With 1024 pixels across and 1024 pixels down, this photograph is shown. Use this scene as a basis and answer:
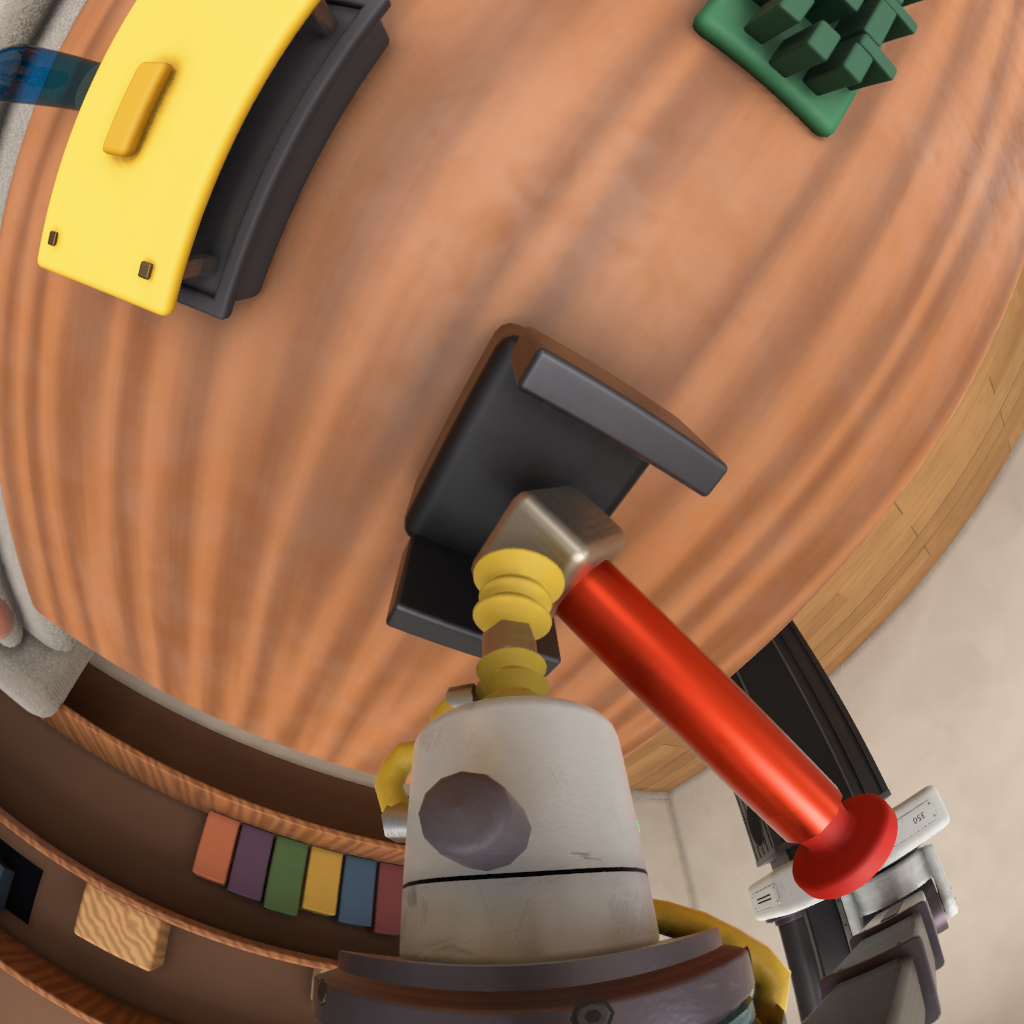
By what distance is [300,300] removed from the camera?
0.168m

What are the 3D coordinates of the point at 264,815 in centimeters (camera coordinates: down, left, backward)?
(101.4, 82.7, -104.4)

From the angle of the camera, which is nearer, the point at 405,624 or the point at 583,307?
the point at 405,624

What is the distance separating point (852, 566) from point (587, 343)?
1870 mm

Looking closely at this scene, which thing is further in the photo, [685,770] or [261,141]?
[685,770]

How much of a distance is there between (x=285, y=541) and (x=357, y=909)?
1.744 meters

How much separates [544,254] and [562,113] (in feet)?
0.225

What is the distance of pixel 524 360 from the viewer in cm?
11.3

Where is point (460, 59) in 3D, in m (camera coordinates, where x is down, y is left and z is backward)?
(-0.192, 0.022, -0.113)

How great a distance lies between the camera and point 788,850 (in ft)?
1.854

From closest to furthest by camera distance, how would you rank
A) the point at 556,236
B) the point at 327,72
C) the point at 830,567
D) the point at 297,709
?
1. the point at 327,72
2. the point at 556,236
3. the point at 830,567
4. the point at 297,709

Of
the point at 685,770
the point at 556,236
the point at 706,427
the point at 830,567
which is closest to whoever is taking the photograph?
the point at 556,236

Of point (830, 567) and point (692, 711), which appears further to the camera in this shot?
point (830, 567)

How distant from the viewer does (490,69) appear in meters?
0.116

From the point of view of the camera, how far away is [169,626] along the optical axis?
27.8cm

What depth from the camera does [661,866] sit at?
1937mm

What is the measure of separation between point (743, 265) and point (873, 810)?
22.9cm

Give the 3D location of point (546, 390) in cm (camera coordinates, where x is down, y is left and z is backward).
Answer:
(-3.1, -0.9, -10.8)

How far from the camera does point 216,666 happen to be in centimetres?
30.4

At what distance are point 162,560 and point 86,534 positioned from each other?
0.285 ft

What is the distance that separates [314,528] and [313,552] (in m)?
0.018

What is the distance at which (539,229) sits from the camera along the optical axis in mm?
159

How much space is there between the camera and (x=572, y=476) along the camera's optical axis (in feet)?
0.567
